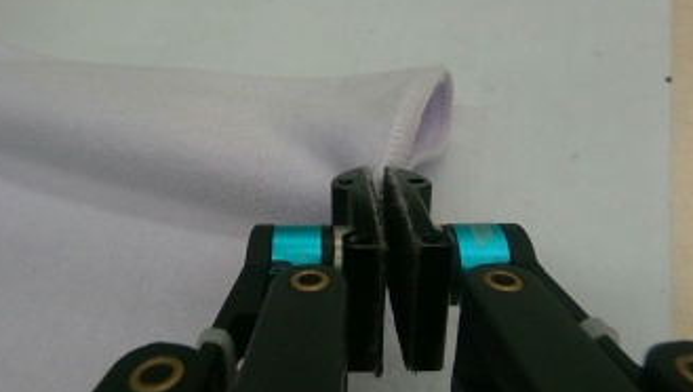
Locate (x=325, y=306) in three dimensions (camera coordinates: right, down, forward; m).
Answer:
(-0.003, 0.015, 0.064)

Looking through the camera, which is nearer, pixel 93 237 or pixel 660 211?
pixel 660 211

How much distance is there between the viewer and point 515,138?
0.170 metres

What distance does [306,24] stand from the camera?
0.788 feet

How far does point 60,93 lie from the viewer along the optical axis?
0.615 ft

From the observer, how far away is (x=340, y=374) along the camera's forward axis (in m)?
0.053

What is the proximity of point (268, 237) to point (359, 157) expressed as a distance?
64 mm

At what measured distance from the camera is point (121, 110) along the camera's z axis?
177 millimetres

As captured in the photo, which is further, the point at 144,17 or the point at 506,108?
the point at 144,17

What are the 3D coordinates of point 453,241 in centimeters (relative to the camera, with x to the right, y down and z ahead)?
(1.9, 0.8, 8.1)

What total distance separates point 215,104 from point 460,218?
0.100 metres

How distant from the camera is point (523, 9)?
0.688 ft

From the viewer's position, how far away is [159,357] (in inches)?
2.25

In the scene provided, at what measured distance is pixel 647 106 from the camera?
0.545 ft

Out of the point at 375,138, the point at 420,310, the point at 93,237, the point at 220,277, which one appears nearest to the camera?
the point at 420,310

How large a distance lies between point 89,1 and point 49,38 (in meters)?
0.043

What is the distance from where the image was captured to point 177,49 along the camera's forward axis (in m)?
0.254

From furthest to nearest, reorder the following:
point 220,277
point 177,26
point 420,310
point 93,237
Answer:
point 177,26 → point 93,237 → point 220,277 → point 420,310

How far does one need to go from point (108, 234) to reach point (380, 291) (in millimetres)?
142

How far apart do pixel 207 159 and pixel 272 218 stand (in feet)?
0.104

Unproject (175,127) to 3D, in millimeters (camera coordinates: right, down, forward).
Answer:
(-63, -25, 167)

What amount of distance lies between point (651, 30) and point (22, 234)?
275 millimetres

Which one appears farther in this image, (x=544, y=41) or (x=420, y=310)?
(x=544, y=41)
